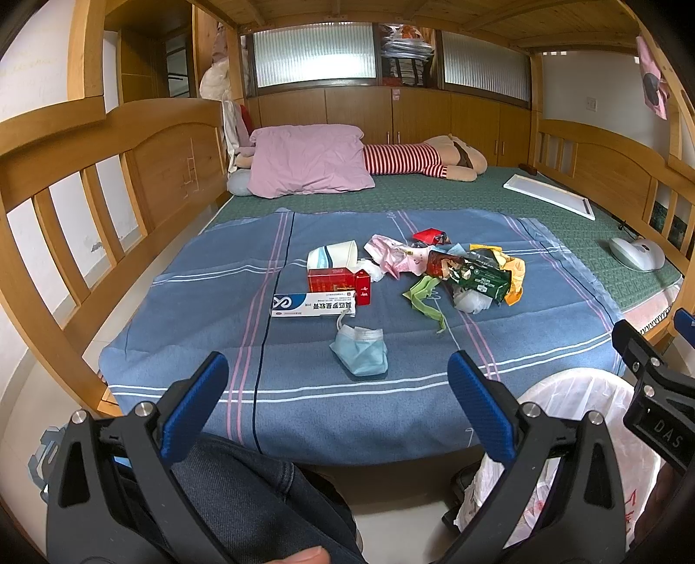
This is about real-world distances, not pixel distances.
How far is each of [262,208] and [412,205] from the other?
0.53m

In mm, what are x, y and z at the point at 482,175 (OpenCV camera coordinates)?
(783, -559, 1199)

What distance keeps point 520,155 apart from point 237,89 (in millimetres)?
1910

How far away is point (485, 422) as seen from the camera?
71 mm

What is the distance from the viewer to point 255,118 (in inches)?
51.81

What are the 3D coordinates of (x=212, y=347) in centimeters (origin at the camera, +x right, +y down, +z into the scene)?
(-19.7, 10.8, 38.2)

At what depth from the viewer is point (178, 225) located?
718 millimetres

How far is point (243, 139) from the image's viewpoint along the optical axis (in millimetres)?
1158

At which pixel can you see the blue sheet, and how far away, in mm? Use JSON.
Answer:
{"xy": [174, 347], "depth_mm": 375}

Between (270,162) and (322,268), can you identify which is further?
(270,162)

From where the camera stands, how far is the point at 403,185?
3.430 feet

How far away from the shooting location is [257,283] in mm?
518

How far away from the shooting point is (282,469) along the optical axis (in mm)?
189

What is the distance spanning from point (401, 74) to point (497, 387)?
186.1 cm

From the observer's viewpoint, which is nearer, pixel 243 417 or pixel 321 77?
pixel 243 417

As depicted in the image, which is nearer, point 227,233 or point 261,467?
point 261,467

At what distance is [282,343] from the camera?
0.39m

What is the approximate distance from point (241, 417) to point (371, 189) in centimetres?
92.1
